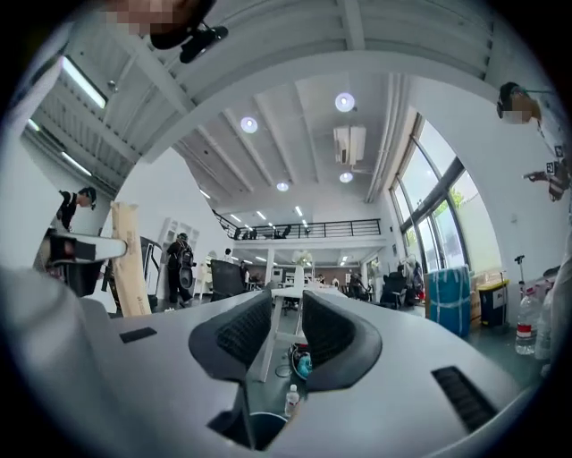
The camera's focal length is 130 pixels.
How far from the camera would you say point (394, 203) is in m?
4.29
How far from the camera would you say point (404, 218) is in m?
3.82
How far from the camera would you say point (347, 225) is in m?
5.52
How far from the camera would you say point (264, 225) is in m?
7.43
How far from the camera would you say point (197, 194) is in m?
3.56
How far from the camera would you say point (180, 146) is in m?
4.27
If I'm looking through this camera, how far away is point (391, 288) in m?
2.03
